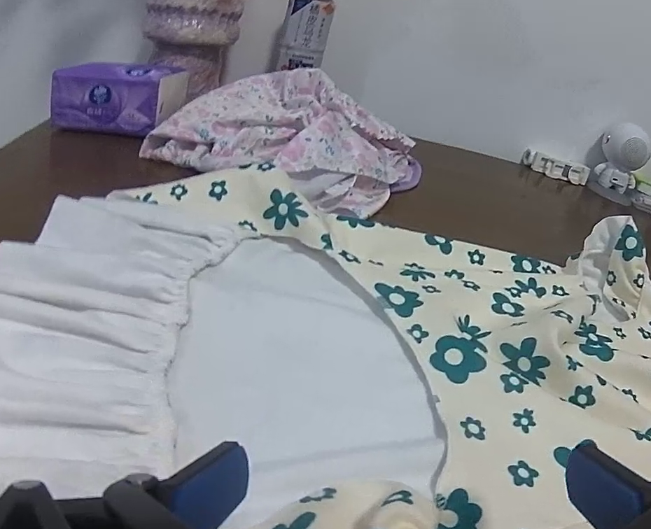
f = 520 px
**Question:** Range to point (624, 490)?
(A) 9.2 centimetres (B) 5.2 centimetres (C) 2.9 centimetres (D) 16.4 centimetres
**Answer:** A

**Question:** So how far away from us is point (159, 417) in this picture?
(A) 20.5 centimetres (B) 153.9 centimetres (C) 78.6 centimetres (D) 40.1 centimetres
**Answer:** A

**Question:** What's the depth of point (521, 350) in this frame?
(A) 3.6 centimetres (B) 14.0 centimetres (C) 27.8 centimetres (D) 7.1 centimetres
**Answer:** C

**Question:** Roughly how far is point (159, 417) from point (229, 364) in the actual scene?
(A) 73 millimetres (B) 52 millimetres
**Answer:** B

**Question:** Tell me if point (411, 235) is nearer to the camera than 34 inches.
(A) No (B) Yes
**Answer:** B

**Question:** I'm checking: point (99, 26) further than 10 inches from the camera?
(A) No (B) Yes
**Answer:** B

